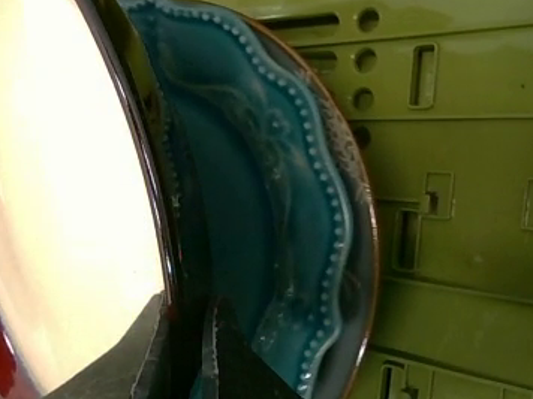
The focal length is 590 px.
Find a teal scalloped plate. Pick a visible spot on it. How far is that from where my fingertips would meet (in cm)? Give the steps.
Where the fingertips would meet: at (191, 308), depth ≈ 14.9 cm
Teal scalloped plate: at (273, 190), depth ≈ 20.4 cm
Forward = object depth - fingertip depth = 20.4 - 14.9 = 5.5 cm
Right of the fingertips ≈ 2.6 cm
Down from the fingertips ≈ -3.5 cm
Distance = sqrt(forward^2 + right^2 + down^2) = sqrt(5.5^2 + 2.6^2 + (-3.5)^2) = 7.0 cm
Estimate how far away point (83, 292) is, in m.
0.228
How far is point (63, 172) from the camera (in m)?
0.220
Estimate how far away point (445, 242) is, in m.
0.224
